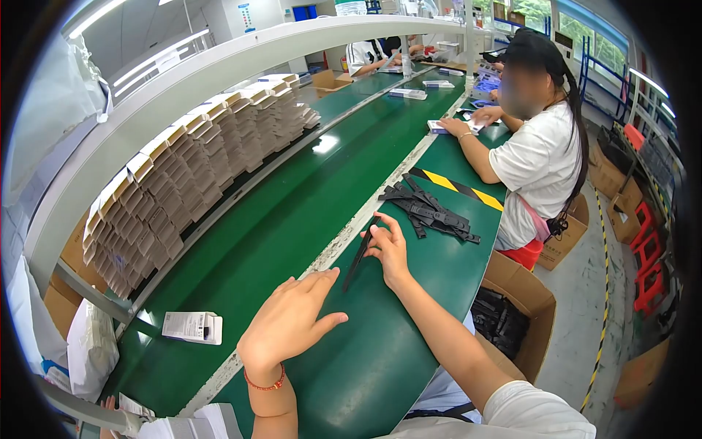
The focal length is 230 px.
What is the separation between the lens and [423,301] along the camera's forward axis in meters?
0.350

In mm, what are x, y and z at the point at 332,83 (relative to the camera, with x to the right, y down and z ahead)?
(-183, -1945, 2645)

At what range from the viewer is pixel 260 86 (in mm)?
676

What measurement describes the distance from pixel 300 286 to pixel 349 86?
1822mm

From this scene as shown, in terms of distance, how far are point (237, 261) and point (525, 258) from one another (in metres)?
1.144

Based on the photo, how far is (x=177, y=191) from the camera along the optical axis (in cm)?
56.8

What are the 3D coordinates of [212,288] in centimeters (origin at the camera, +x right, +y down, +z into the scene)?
(-35.3, 16.6, 50.7)

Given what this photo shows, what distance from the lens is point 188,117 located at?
0.575 m

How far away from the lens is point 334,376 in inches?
13.02

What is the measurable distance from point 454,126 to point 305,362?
0.836 metres

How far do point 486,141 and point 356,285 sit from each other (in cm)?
77.7

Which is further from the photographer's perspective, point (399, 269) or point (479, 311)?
point (479, 311)

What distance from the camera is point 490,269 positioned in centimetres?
83.3

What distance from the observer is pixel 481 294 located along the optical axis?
2.908ft

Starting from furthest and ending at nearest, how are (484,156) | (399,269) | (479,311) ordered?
(479,311) > (484,156) > (399,269)

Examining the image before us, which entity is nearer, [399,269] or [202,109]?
[399,269]

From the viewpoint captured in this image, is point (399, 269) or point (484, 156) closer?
point (399, 269)

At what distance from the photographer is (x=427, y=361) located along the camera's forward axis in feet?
1.057

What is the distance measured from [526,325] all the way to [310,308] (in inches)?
41.49

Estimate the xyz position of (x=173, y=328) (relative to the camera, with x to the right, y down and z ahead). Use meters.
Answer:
(-0.431, 0.258, 0.398)

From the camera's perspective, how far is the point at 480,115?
2.300ft

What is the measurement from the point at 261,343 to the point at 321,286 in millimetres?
97

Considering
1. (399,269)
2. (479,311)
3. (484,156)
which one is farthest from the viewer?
(479,311)
